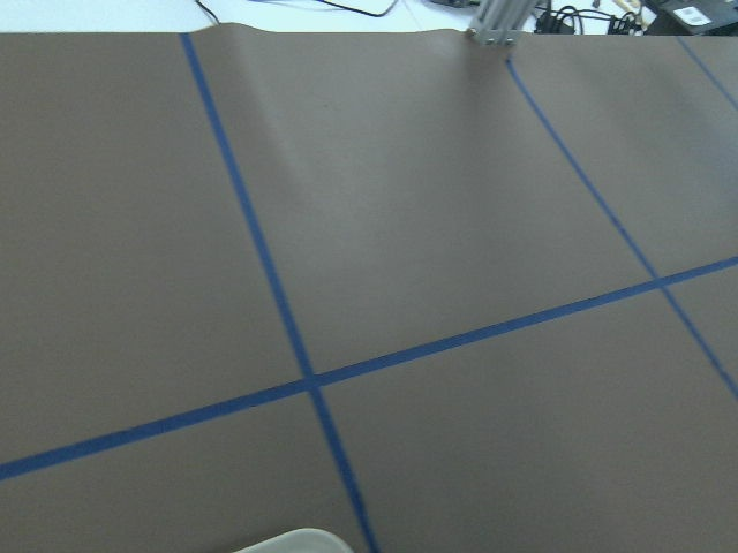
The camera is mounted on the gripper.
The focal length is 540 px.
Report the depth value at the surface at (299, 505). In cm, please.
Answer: The surface at (299, 505) sits about 36.4 cm away.
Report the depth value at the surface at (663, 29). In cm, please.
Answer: The surface at (663, 29) sits about 104.1 cm away.
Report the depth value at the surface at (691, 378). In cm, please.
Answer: The surface at (691, 378) sits about 51.7 cm away.
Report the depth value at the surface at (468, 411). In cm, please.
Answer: The surface at (468, 411) sits about 43.4 cm away.
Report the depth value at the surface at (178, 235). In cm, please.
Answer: The surface at (178, 235) sits about 44.3 cm away.
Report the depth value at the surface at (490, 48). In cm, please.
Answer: The surface at (490, 48) sits about 70.7 cm away.
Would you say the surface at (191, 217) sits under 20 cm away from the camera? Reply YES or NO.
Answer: NO
